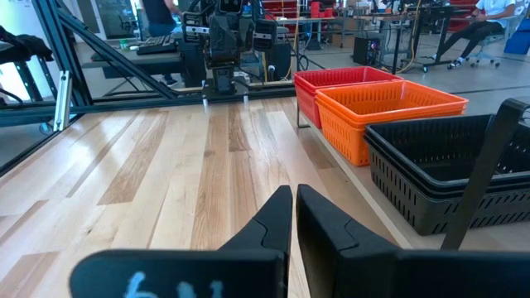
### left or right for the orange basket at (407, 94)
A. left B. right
B

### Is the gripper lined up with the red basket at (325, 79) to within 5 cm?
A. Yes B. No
B

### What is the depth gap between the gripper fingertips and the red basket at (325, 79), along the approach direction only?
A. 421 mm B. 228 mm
A

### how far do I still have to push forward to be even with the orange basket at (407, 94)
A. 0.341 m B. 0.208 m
A

